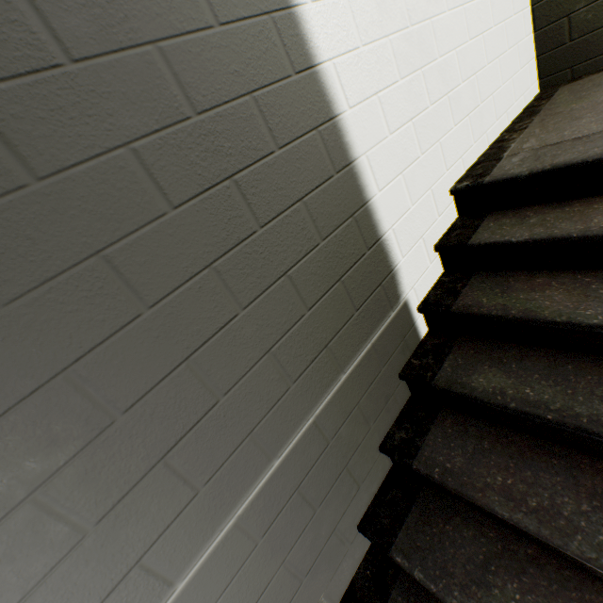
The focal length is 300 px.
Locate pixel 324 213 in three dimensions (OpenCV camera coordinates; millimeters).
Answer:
(84, -320, 1097)

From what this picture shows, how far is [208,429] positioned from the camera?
87cm

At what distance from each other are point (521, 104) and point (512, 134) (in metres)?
0.63

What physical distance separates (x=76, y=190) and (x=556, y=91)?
3.17m

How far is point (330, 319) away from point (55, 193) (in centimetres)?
86

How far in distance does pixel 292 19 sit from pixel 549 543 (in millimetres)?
1816

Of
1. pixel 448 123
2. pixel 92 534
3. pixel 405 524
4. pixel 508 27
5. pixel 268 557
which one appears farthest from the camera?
pixel 508 27

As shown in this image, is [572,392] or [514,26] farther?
[514,26]

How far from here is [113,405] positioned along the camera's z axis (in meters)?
0.72

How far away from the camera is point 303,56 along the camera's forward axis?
39.1 inches

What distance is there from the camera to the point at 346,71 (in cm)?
112

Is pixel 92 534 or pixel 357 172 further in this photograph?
pixel 357 172

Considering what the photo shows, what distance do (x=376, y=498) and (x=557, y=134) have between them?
6.74 feet

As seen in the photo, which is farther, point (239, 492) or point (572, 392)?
point (572, 392)

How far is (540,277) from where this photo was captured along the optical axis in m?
1.30

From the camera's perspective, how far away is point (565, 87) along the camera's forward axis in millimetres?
2240

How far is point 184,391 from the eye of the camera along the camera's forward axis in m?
0.82

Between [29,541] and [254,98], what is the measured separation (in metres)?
1.22

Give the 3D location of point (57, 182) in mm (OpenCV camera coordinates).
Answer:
(-506, -247, 626)

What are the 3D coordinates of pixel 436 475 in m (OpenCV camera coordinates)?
(0.54, 0.69, 1.19)

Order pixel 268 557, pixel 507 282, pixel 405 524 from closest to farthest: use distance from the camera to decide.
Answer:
1. pixel 268 557
2. pixel 405 524
3. pixel 507 282

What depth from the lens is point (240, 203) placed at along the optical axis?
0.89 m

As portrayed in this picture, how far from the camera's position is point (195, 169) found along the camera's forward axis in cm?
80
